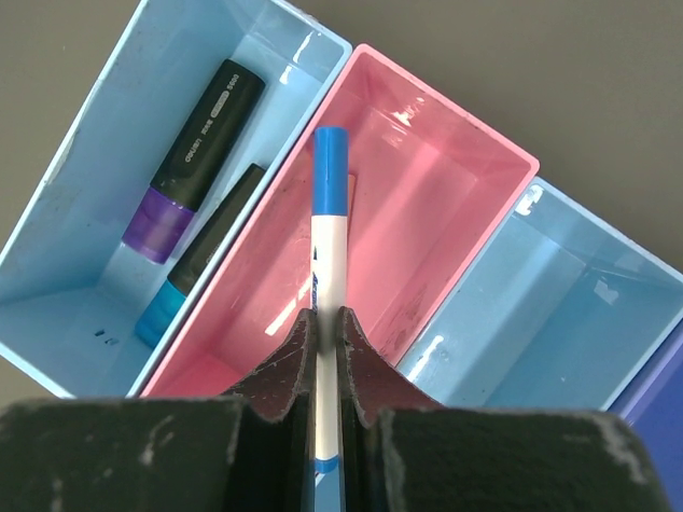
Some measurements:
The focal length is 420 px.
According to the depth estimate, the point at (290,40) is 7 inches from the camera.
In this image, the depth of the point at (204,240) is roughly 8 inches.
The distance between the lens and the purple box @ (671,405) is 8 inches.
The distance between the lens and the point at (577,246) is 7 inches.
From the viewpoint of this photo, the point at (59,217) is 7 inches away.
